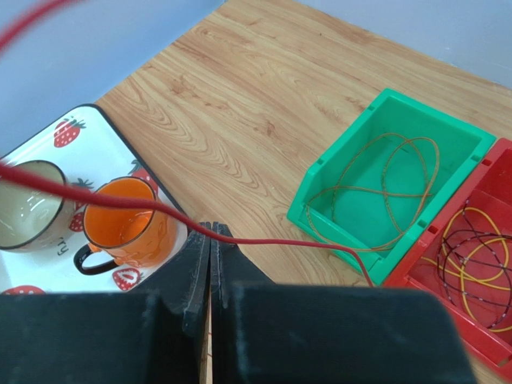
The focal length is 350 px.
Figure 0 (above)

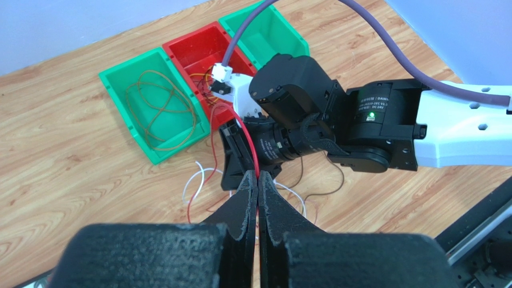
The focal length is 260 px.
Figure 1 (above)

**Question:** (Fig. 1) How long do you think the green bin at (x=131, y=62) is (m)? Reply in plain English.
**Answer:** Taking its longest dimension, the green bin at (x=131, y=62) measures about 0.186 m.

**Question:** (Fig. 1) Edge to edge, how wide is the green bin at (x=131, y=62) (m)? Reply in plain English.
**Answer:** The green bin at (x=131, y=62) is approximately 0.120 m in width.

